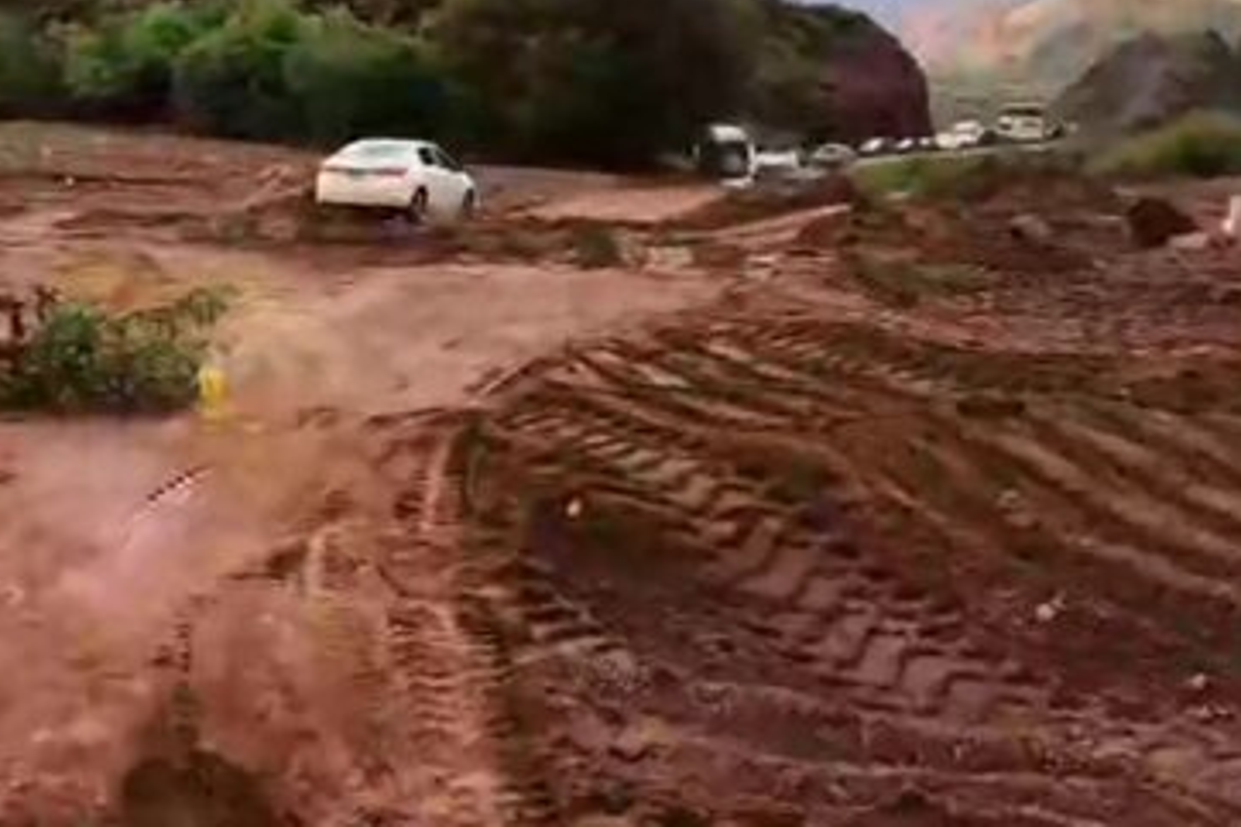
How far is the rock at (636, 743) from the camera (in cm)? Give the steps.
Edge pixels: (610, 751), (665, 732)
True size ≈ 19.4 cm
Size in pixels = √((665 − 610)² + (751 − 732)²) = 58 px
Focal length ≈ 2580 px
Depth = focal length × true size / size in pixels = 2580 × 19.4 / 58 = 863.0 cm
